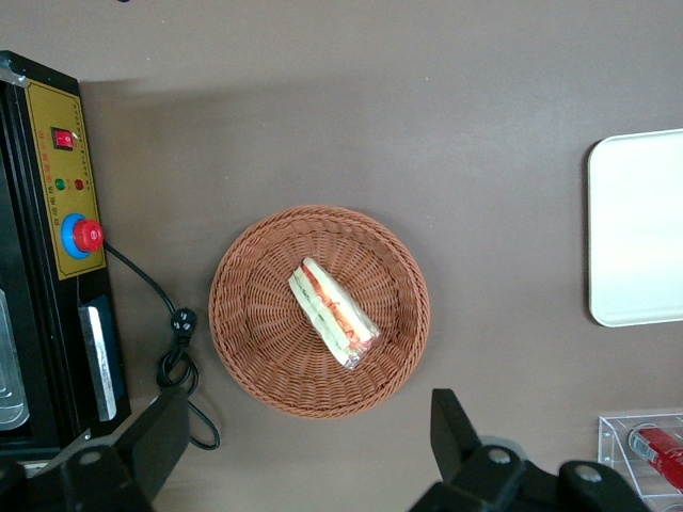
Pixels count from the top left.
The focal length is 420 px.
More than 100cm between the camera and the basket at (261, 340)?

No

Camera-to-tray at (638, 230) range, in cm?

About 57.0cm

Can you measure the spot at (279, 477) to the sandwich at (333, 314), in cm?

About 32.4cm

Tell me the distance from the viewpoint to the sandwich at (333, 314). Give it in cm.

About 49.9cm

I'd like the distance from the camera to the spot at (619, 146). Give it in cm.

About 55.1cm

